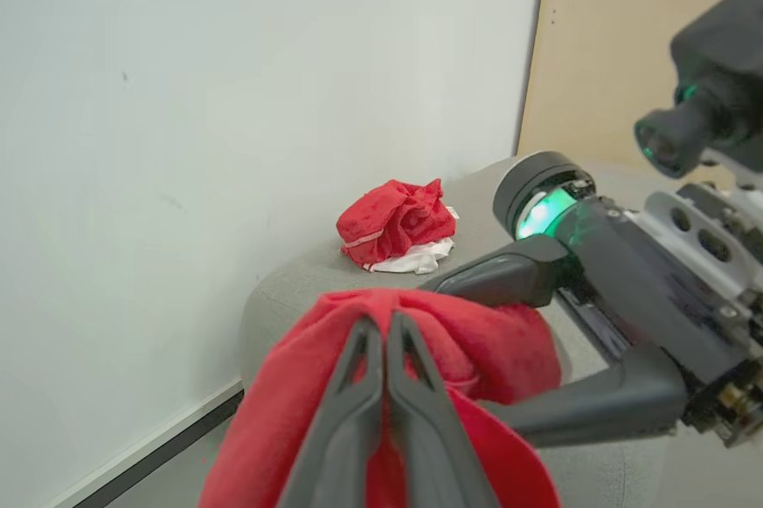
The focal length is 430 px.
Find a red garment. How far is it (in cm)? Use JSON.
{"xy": [398, 218], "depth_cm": 56.3}
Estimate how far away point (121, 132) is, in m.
0.53
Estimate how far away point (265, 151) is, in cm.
72.7
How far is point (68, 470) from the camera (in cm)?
60.2
